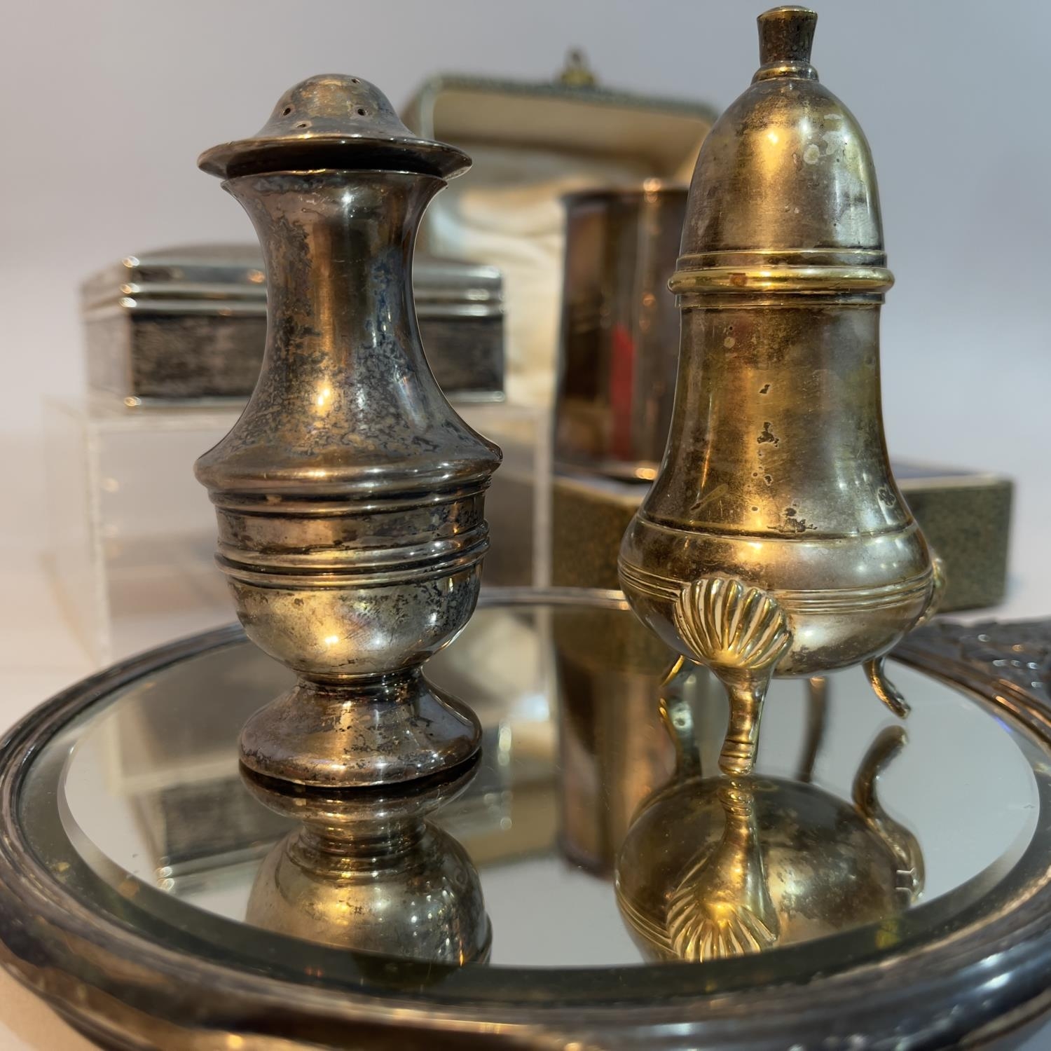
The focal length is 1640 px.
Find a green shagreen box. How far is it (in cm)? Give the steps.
Position in the image: (927, 491)
Endpoints: (552, 525), (1009, 529)
Size in pixels = sqrt((1009 - 552)^2 + (529 - 525)^2) = 457 px
Real size: about 9.3 cm
Distance = focal length * real size / size in pixels = 1640 * 9.3 / 457 = 33.4 cm
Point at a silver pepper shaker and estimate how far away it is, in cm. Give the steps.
Position in the image: (349, 449)
Endpoints: (328, 76), (359, 785)
Size in pixels = sqrt((359 - 328)^2 + (785 - 76)^2) = 710 px
Real size: about 8.1 cm
Distance = focal length * real size / size in pixels = 1640 * 8.1 / 710 = 18.7 cm
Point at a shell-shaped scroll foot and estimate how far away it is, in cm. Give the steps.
Position in the image: (733, 653)
Endpoints: (723, 577), (750, 771)
Size in pixels = sqrt((750 - 723)^2 + (771 - 577)^2) = 196 px
Real size: about 2.3 cm
Distance = focal length * real size / size in pixels = 1640 * 2.3 / 196 = 19.2 cm
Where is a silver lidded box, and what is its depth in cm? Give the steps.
Position in the image: (226, 324)
Endpoints: (84, 324), (500, 324)
Size in pixels = 500 - 84 = 416 px
Real size: about 8.1 cm
Distance = focal length * real size / size in pixels = 1640 * 8.1 / 416 = 31.9 cm
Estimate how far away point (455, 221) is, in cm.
42.8
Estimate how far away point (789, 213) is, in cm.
19.0
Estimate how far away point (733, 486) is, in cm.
19.5
